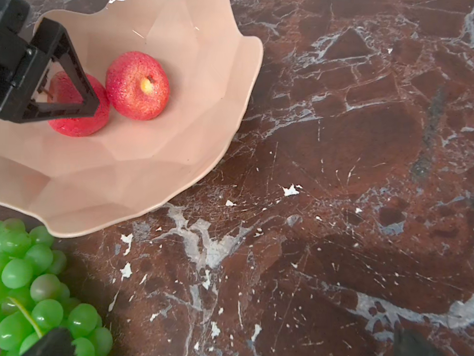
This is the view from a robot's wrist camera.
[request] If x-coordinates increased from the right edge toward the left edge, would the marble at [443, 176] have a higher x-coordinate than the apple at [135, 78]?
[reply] No
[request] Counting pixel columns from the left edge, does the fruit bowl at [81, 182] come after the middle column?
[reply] No
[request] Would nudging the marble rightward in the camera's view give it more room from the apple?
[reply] Yes
